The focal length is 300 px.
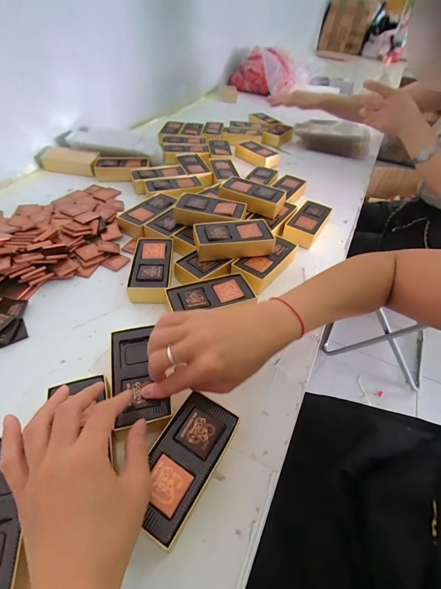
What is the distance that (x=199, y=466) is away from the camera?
25.3 centimetres

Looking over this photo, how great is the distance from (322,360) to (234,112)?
44.27 inches

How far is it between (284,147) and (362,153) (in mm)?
220

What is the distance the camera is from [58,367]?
342 millimetres

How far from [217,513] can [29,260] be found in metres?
0.39

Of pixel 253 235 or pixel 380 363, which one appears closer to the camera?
pixel 253 235

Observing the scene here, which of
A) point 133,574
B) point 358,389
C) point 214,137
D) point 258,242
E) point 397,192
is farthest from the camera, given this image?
point 397,192

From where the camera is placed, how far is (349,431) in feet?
1.49

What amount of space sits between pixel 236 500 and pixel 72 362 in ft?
0.76

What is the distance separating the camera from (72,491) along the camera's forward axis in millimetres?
187

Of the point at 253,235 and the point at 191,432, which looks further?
the point at 253,235

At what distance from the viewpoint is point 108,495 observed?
0.20 metres

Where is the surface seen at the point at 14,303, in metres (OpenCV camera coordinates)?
(-0.272, 0.012, 0.391)

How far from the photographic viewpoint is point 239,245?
43.7 cm

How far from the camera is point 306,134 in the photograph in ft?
2.86

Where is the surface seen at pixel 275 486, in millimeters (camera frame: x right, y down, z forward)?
(50, 175, 271)

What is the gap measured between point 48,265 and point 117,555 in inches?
14.66

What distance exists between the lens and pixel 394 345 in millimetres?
1059

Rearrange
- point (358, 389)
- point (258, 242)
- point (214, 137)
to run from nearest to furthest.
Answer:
point (258, 242) < point (214, 137) < point (358, 389)

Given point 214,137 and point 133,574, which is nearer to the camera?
point 133,574

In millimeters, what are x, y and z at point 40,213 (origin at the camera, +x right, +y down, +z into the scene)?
(-323, -146, 531)

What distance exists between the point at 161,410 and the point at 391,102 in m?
0.81

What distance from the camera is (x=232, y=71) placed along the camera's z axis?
139.8cm
